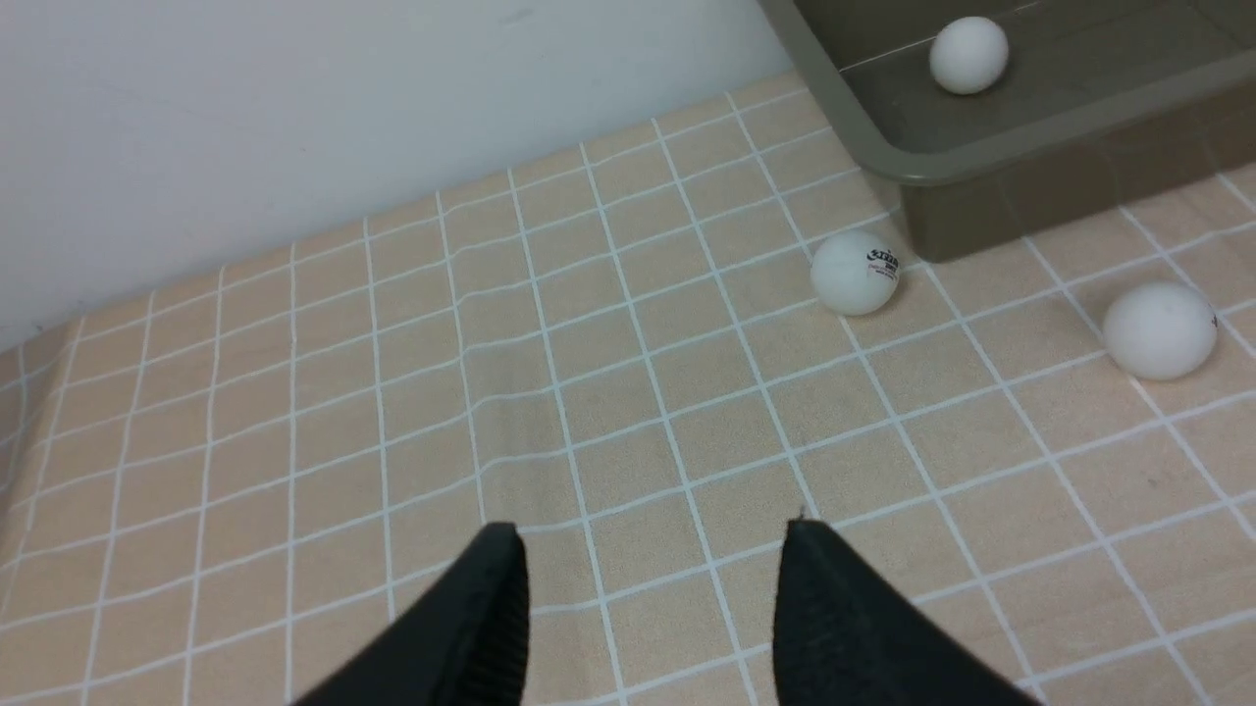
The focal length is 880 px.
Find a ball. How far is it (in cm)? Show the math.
Pixel: (1158, 320)
Edge pixels: (1138, 287), (1182, 374)
Size in the image = sqrt((1182 - 1138)**2 + (374 - 287)**2) = 97 px
Physical size ~ 3.8 cm
Depth = focal length * physical size / size in the image = 880 * 3.8 / 97 = 34.5 cm
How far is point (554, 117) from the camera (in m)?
0.545
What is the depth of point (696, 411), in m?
0.410
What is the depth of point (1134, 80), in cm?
47.0
